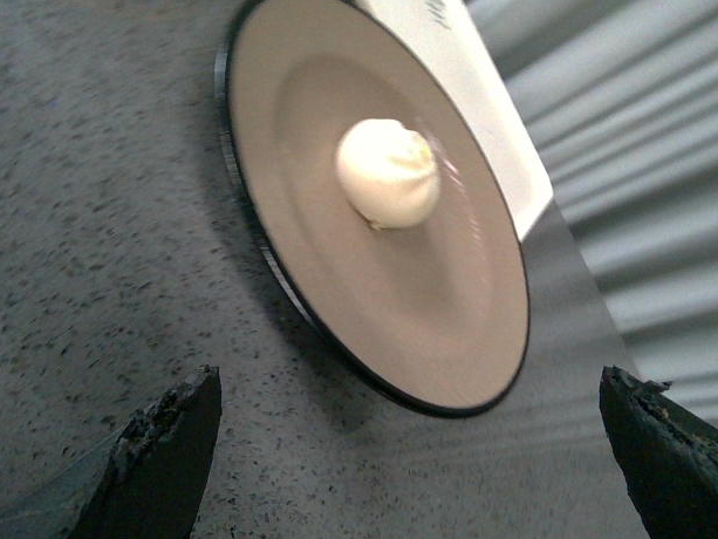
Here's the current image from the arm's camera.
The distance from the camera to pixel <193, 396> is 84 mm.
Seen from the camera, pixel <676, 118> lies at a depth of 536 mm.
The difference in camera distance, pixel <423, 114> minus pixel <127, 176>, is 131 mm.
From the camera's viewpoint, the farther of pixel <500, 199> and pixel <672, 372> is pixel <672, 372>.
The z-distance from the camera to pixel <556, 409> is 393 mm.
